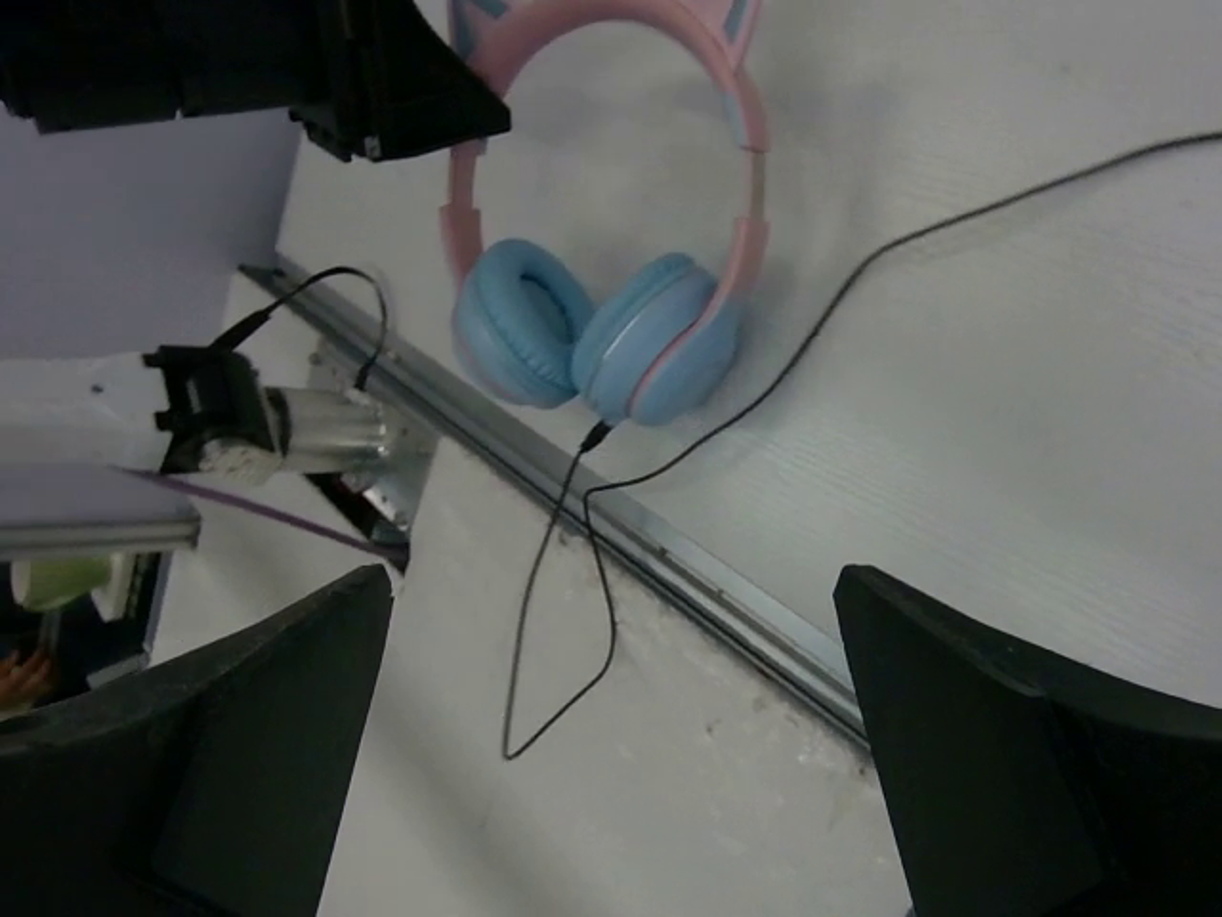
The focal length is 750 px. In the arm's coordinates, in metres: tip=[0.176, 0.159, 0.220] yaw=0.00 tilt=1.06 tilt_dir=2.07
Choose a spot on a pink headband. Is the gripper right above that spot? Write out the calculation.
Pink headband: at (499, 37)
Going straight down, the gripper lands at: (960, 528)
Error right in the picture ≈ -0.176 m
Error up in the picture ≈ 0.239 m
Picture right, in the arm's axes = (cos(yaw), sin(yaw)) = (cos(0.00), sin(0.00)) = (1.000, 0.000)
Picture up, in the arm's axes = (-sin(yaw), cos(yaw)) = (0.000, 1.000)
Move = error right × picture right + error up × picture up = -0.176 × (1.000, 0.000) + 0.239 × (0.000, 1.000) = (-0.176, 0.239) m
Target = tip + move = (0.176, 0.159) + (-0.176, 0.239) = (0.000, 0.398) m
Length of the move = √((-0.176)² + 0.239²) = 0.297 m
Lined up (within 0.02 m)? 0.297 ≥ 0.02, so no
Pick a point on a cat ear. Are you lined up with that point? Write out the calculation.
Cat ear: at (739, 29)
Going straight down, the gripper lands at: (960, 528)
Error right in the picture ≈ -0.055 m
Error up in the picture ≈ 0.203 m
Picture right, in the arm's axes = (cos(yaw), sin(yaw)) = (cos(0.00), sin(0.00)) = (1.000, 0.000)
Picture up, in the arm's axes = (-sin(yaw), cos(yaw)) = (0.000, 1.000)
Move = error right × picture right + error up × picture up = -0.055 × (1.000, 0.000) + 0.203 × (0.000, 1.000) = (-0.055, 0.203) m
Target = tip + move = (0.176, 0.159) + (-0.055, 0.203) = (0.121, 0.362) m
Length of the move = √((-0.055)² + 0.203²) = 0.210 m
Lined up (within 0.02 m)? 0.210 ≥ 0.02, so no
